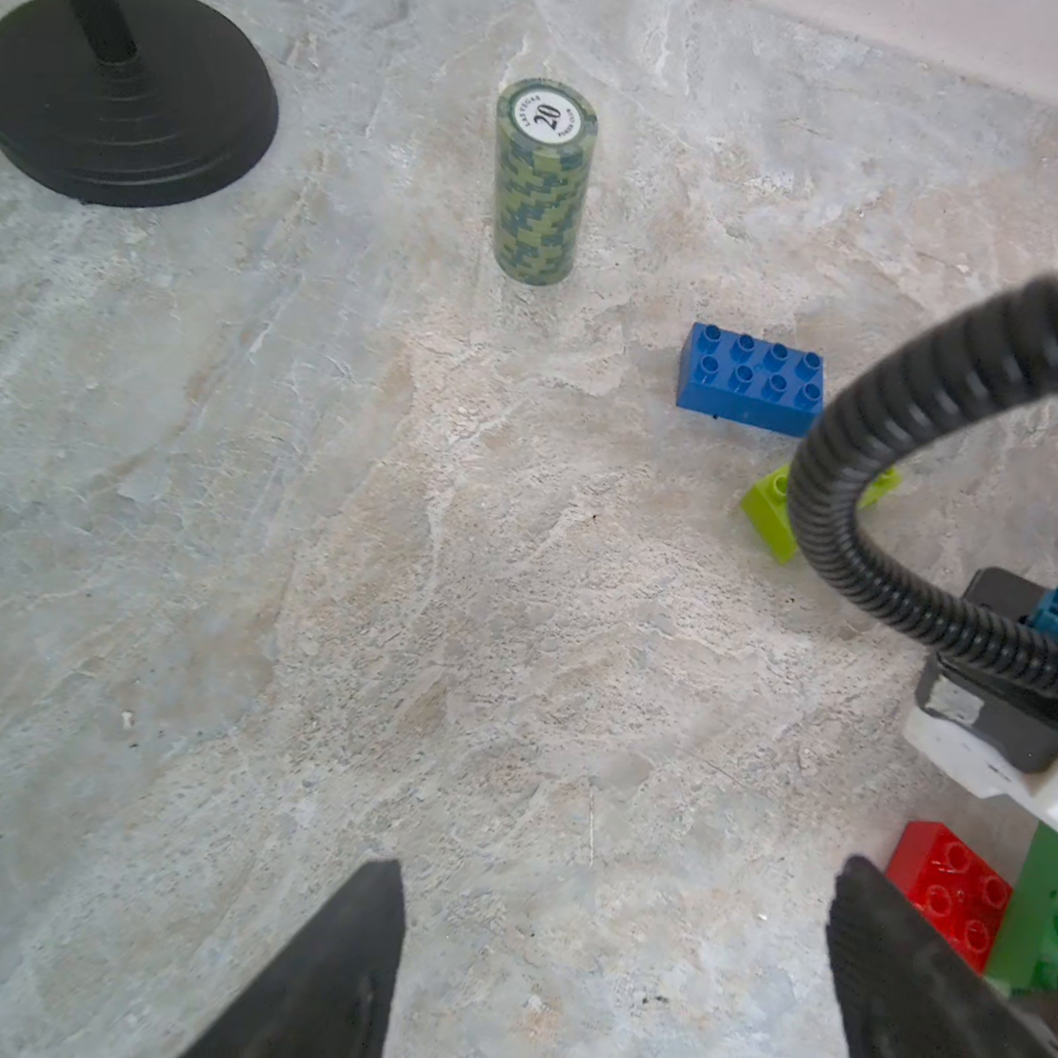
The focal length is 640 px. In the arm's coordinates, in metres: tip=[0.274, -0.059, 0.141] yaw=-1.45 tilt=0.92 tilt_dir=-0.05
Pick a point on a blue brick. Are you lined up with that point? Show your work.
Blue brick: at (755, 380)
Going straight down, the gripper lands at: (531, 853)
Offset right in the picture ≈ 0.086 m
Offset up in the picture ≈ 0.173 m
Picture right, in the arm's axes = (cos(yaw), sin(yaw)) = (cos(-1.45), sin(-1.45)) = (0.121, -0.993)
Picture up, in the arm's axes = (-sin(yaw), cos(yaw)) = (0.993, 0.121)
Move = offset right × picture right + offset up × picture up = 0.086 × (0.121, -0.993) + 0.173 × (0.993, 0.121) = (0.182, -0.064) m
New position = tip + move = (0.274, -0.059) + (0.182, -0.064) = (0.456, -0.123) m
Length of the move = √(0.182² + (-0.064)²) = 0.193 m
Lined up (within 0.02 m)? 0.193 ≥ 0.02, so no
